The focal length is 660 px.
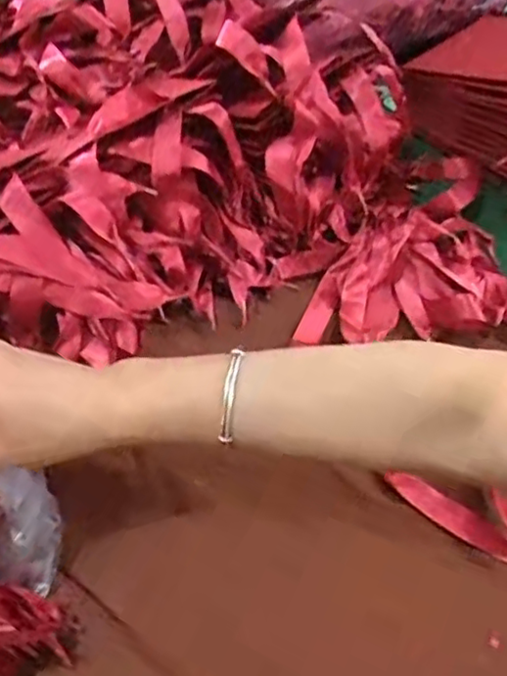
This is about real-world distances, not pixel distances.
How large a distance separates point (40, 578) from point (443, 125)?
0.524 meters

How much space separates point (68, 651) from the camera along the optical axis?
0.372 metres

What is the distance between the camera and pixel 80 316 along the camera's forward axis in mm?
451

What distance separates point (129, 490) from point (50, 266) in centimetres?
15.9

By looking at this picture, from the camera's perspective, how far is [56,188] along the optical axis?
43.8cm

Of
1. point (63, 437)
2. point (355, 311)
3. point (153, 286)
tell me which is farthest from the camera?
point (355, 311)

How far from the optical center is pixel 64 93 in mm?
546

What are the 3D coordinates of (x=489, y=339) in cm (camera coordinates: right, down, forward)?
(18.5, 0.2, 51.5)

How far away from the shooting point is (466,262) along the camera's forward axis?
0.569m

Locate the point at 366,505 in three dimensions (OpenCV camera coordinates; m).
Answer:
(0.075, 0.112, 0.437)

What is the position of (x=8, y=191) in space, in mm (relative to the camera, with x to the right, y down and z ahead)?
(-161, -96, 430)

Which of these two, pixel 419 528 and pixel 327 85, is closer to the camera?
pixel 419 528

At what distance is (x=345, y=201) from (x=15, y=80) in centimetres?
29.4

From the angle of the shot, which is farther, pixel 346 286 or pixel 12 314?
pixel 346 286

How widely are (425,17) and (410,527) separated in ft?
1.727

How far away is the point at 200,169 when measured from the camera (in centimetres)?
48.3

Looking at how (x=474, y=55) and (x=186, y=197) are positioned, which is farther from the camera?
(x=474, y=55)

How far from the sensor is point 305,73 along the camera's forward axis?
50.1cm

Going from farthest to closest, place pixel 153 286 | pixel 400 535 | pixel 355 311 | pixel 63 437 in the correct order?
pixel 355 311 → pixel 153 286 → pixel 400 535 → pixel 63 437

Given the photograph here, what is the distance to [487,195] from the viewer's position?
61.7cm

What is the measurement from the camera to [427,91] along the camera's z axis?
0.619 metres

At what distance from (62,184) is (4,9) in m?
0.313

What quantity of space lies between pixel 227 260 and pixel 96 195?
0.409 ft
